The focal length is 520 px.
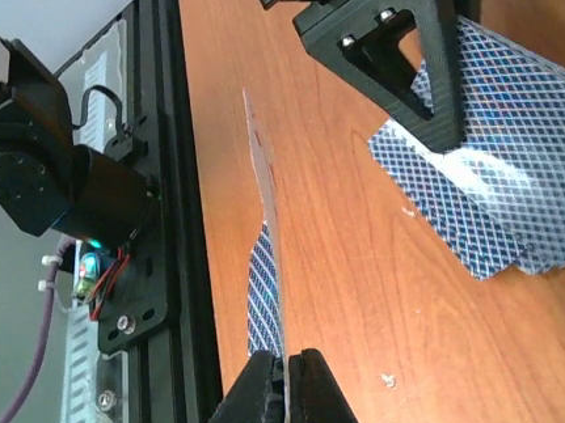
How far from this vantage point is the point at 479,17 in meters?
0.226

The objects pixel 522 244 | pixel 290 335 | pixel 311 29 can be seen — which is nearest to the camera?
pixel 522 244

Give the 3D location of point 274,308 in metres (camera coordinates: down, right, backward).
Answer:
(0.020, -0.002, -0.105)

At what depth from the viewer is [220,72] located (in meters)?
0.411

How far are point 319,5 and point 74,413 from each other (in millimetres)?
309

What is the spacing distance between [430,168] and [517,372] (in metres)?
0.090

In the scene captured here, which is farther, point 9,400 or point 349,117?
point 9,400

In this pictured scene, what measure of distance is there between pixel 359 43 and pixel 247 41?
0.658ft

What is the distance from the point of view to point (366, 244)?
0.876ft

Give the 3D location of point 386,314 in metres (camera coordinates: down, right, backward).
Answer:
(0.049, 0.049, -0.245)

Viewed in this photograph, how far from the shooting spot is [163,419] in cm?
30.2

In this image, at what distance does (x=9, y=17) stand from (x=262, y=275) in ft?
1.974

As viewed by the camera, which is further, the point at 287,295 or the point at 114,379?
the point at 114,379

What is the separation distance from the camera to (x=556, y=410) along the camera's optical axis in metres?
0.190

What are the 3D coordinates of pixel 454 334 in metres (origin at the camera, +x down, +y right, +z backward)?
(0.053, 0.074, -0.223)

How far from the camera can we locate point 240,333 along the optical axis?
29.5 cm

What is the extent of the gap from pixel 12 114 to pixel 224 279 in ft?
0.496

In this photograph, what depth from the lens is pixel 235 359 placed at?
0.291m

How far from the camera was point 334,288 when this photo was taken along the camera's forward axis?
0.882 ft

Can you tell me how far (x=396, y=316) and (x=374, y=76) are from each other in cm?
11.1

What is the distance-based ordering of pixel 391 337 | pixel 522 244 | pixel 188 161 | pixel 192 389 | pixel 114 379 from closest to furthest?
pixel 522 244, pixel 391 337, pixel 192 389, pixel 114 379, pixel 188 161

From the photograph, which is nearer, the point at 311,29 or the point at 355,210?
the point at 311,29

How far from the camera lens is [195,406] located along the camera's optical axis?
29.1 centimetres
